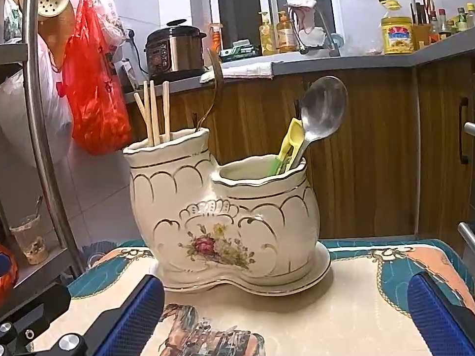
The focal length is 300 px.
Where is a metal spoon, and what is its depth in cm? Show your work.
Pixel: (323, 106)
Edge pixels: (301, 121), (338, 127)
Size in the image = sqrt((338 - 301)^2 + (127 - 121)^2) = 37 px
Real size: about 3.0 cm
Depth = focal length * real size / size in the image = 300 * 3.0 / 37 = 24.3 cm
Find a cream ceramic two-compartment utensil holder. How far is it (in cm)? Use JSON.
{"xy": [241, 225], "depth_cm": 23.1}
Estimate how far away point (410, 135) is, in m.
1.019
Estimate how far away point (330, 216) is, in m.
1.182
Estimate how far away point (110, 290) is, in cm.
29.2
